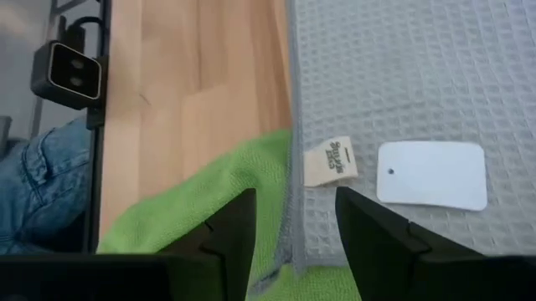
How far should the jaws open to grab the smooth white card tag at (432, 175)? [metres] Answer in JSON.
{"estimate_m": 0.037}
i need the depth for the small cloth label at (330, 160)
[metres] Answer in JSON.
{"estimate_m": 0.176}
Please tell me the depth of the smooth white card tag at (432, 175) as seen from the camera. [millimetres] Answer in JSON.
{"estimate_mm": 154}
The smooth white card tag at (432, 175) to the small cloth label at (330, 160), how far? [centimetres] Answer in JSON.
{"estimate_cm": 5.8}
